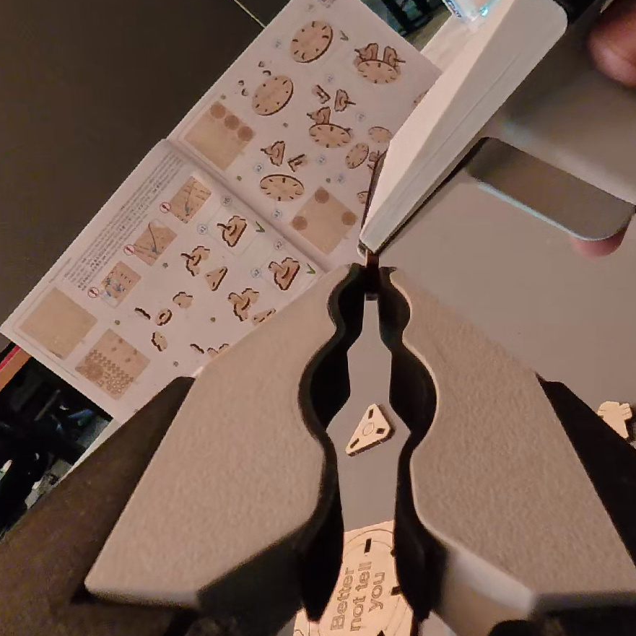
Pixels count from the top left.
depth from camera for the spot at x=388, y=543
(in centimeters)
About 23.0 cm from the camera.
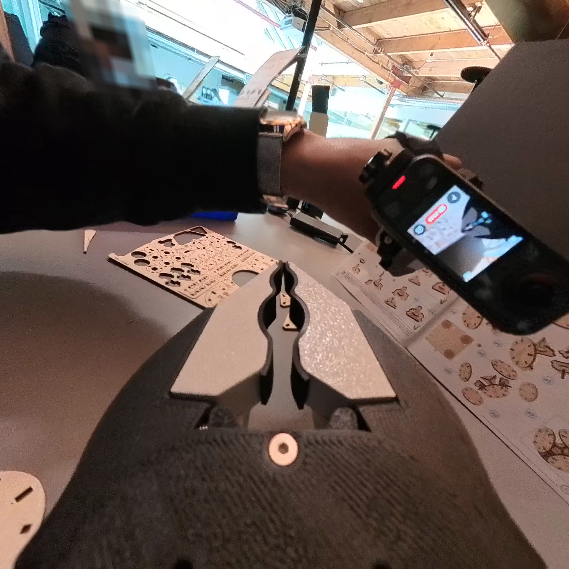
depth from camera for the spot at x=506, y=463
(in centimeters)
About 22.5 cm from the camera.
